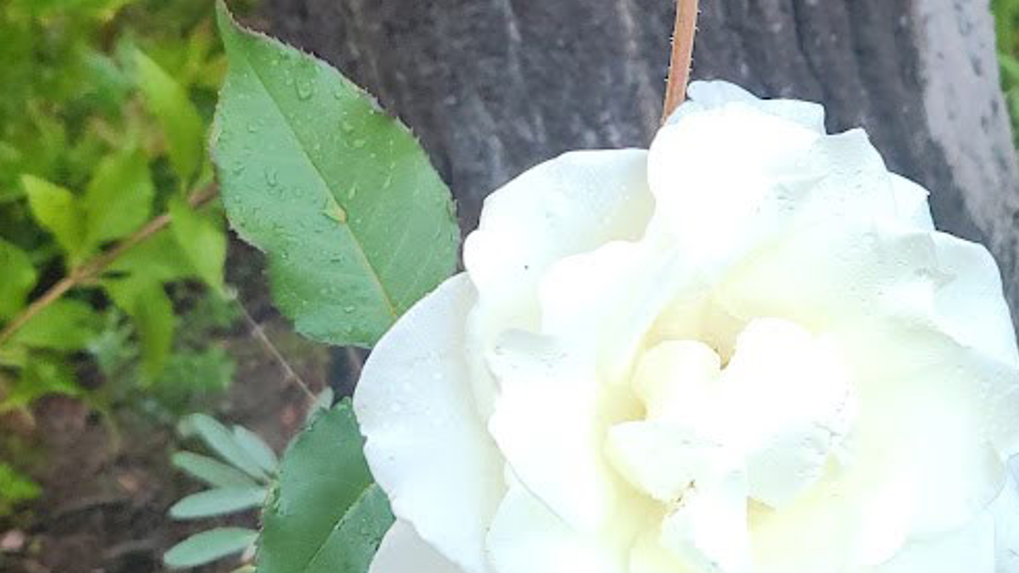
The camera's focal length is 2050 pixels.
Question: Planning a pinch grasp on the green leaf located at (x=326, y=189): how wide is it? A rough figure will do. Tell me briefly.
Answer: To grasp the green leaf located at (x=326, y=189), the gripper must open about 3 centimetres.

